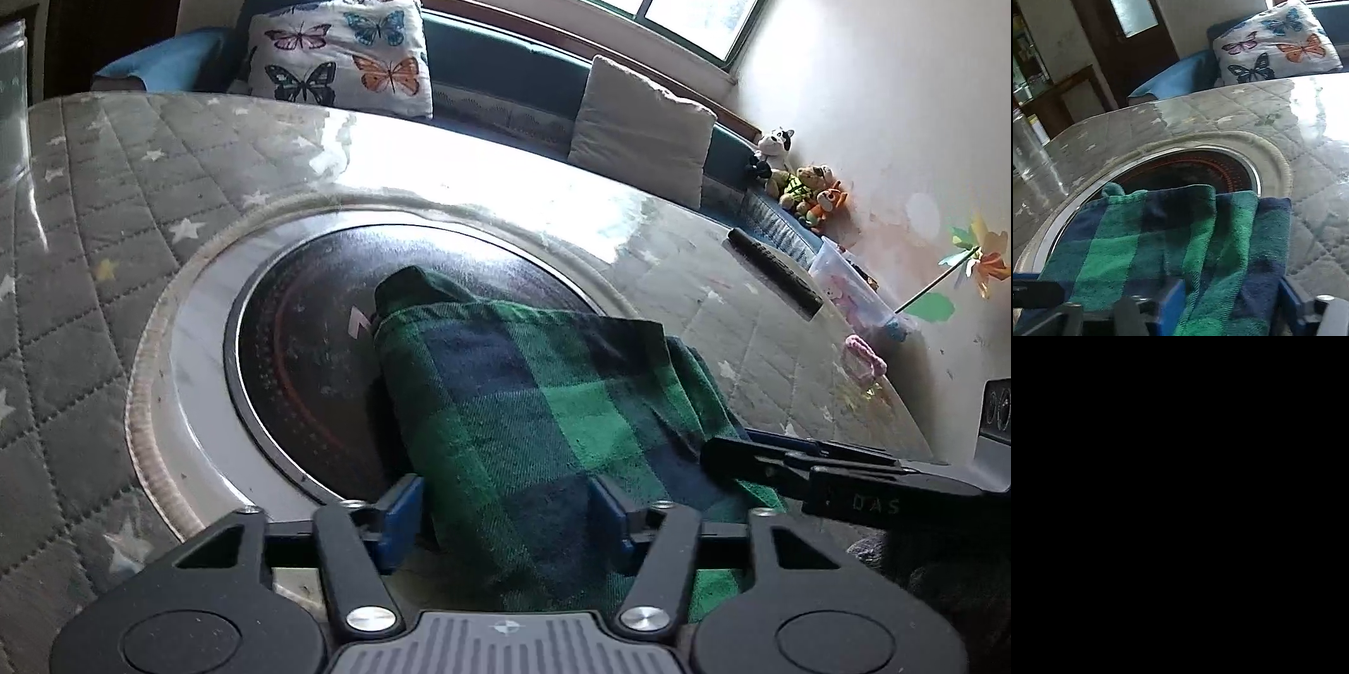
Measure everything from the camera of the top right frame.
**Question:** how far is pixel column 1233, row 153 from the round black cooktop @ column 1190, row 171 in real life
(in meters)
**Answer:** 0.051 meters.

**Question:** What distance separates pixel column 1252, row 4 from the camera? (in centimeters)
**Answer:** 177.9 centimeters.

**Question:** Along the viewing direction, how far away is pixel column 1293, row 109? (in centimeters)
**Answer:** 36.9 centimeters.

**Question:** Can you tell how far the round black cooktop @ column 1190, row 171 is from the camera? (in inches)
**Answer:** 13.4 inches.

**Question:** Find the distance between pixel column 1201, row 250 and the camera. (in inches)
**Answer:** 7.2 inches.

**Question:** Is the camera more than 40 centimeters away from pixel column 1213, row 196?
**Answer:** Nope.

